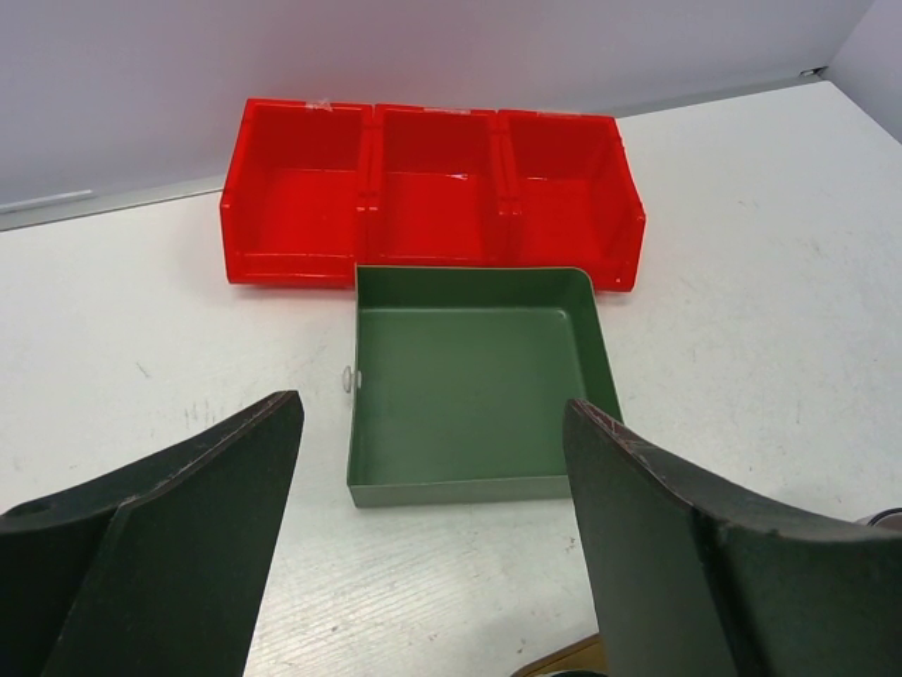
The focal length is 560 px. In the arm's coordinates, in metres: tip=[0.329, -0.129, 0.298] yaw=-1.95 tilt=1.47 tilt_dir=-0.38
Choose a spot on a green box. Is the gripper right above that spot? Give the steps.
Green box: pixel (474, 356)
Going straight down, the gripper lands at: (407, 592)
Gap right in the picture: about 0.046 m
Gap up in the picture: about 0.192 m
Picture right, in the arm's axes = (cos(yaw), sin(yaw)) = (cos(-1.95), sin(-1.95)) = (-0.370, -0.929)
Picture up, in the arm's axes = (-sin(yaw), cos(yaw)) = (0.929, -0.370)
Move = gap right * picture right + gap up * picture up = 0.046 * (-0.370, -0.929) + 0.192 * (0.929, -0.370) = (0.161, -0.114) m
Goal = tip + move = (0.329, -0.129) + (0.161, -0.114) = (0.490, -0.243) m
Distance to move = sqrt(0.161^2 + (-0.114)^2) = 0.197 m
Lined up (within 0.02 m)? 0.197 >= 0.02, so no
